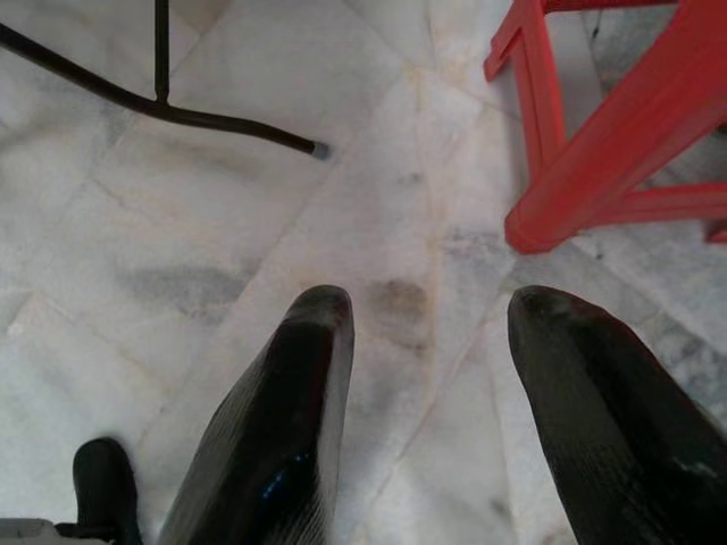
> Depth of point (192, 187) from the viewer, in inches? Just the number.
28.4
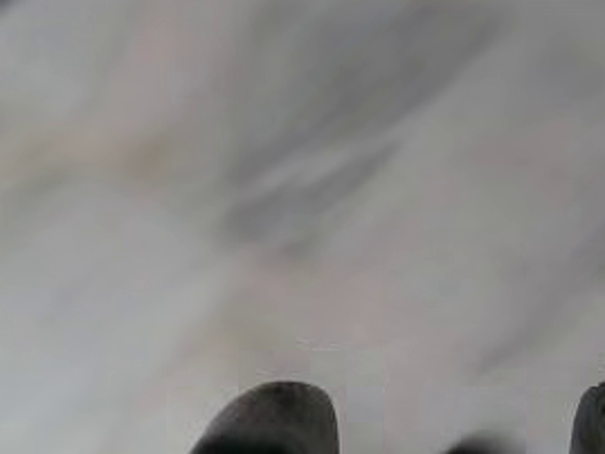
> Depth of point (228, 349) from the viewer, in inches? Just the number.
26.6
